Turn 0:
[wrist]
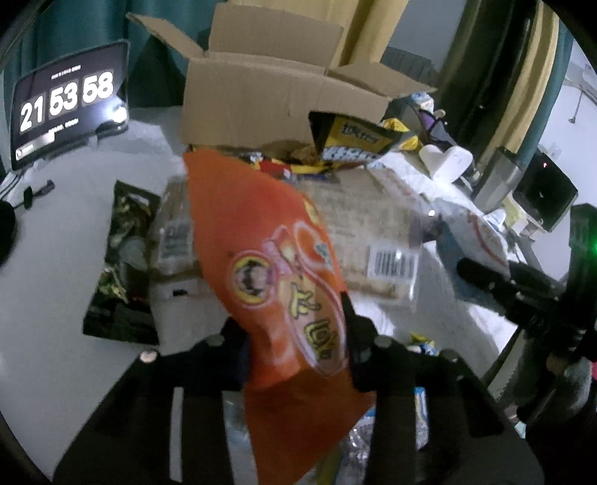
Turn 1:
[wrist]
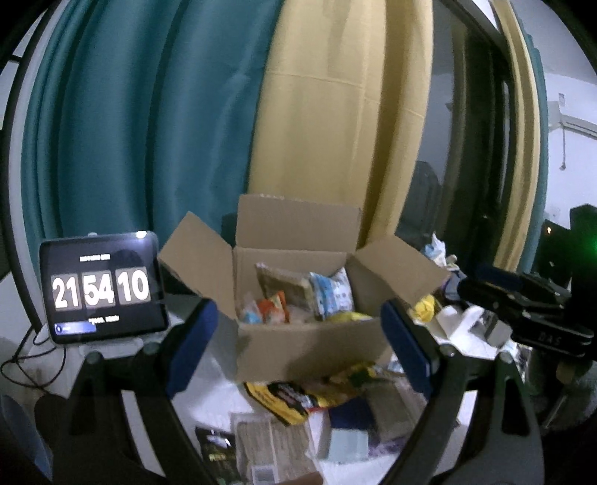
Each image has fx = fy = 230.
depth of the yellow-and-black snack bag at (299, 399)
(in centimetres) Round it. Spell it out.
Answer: Twenty-five centimetres.
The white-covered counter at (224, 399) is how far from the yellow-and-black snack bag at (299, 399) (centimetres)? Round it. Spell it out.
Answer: Eleven centimetres.
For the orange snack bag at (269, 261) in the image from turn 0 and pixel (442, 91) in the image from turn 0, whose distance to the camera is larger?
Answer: Pixel (442, 91) in the image from turn 0.
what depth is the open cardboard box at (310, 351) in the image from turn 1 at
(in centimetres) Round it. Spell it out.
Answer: Twenty-seven centimetres.
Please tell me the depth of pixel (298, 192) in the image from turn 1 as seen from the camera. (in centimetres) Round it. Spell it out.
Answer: Forty-four centimetres.
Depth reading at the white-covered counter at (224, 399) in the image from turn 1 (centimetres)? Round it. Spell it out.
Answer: Twenty-five centimetres.
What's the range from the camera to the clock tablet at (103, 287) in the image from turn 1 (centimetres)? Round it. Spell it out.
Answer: Twenty-seven centimetres.
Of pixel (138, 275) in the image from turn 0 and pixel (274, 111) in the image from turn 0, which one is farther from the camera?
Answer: Pixel (274, 111) in the image from turn 0.
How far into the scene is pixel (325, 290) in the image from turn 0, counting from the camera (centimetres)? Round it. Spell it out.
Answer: Ten centimetres.
